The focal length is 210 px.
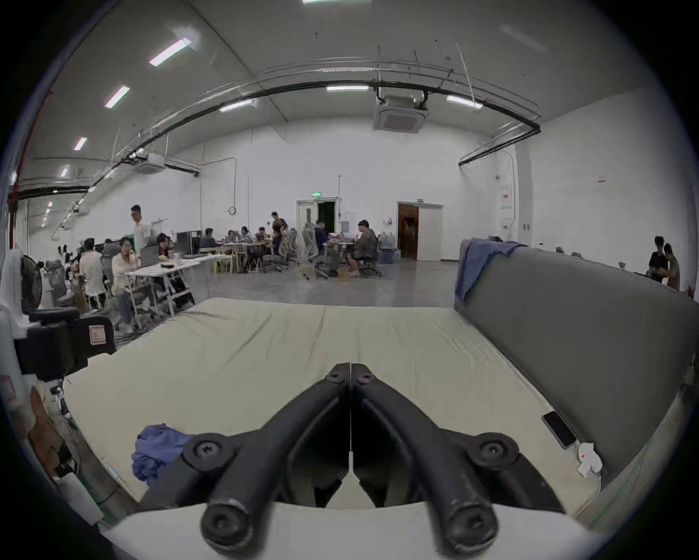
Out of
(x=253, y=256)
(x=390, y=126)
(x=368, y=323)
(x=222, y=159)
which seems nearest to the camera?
(x=368, y=323)

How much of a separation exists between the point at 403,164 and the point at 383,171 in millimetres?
811

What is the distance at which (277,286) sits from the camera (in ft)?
12.157

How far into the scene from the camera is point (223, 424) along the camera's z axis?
444 mm

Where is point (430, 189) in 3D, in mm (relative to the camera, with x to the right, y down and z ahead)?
(2925, -3249, 6637)

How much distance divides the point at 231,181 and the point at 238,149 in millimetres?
1287

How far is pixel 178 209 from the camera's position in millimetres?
6351

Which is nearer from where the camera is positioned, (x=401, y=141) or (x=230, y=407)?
(x=230, y=407)

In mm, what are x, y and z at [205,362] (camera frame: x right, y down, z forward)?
(-627, 357, 712)

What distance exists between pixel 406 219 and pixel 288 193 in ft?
13.928

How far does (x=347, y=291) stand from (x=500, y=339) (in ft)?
9.666

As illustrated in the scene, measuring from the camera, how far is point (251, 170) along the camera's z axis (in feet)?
20.555

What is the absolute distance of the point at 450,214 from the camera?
679.0 centimetres

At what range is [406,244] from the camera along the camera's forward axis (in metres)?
7.231

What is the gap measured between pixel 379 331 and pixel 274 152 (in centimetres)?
755.5

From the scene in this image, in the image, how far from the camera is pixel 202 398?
523mm

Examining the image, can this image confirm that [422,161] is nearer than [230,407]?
No

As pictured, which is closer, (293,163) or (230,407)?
(230,407)

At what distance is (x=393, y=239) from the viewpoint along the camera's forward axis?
22.933 feet

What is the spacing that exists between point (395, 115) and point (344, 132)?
3859 mm

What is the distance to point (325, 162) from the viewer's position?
6395 millimetres

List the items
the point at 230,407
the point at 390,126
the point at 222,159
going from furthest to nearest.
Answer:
the point at 222,159
the point at 390,126
the point at 230,407

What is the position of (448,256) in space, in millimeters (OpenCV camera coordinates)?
(3701, -875, 7168)
